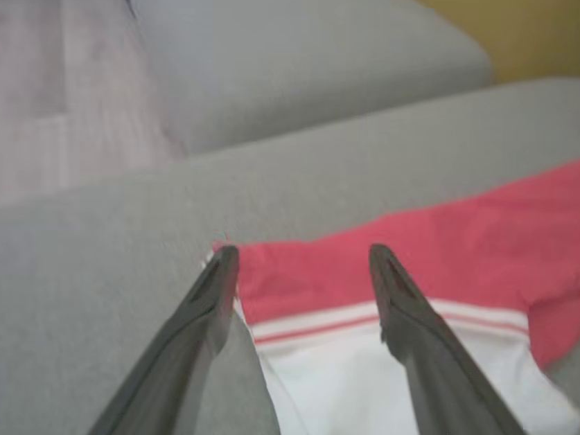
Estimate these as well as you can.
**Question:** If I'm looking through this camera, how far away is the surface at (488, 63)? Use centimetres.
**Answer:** 63.1 cm.

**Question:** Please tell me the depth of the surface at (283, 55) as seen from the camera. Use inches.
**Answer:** 20.3 in.

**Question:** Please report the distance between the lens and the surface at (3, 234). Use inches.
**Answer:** 10.3 in.

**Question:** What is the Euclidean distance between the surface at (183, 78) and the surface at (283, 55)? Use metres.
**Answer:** 0.177 m.

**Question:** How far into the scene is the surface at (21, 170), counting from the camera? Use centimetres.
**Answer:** 82.1 cm.

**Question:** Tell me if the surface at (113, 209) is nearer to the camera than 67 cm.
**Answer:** Yes.

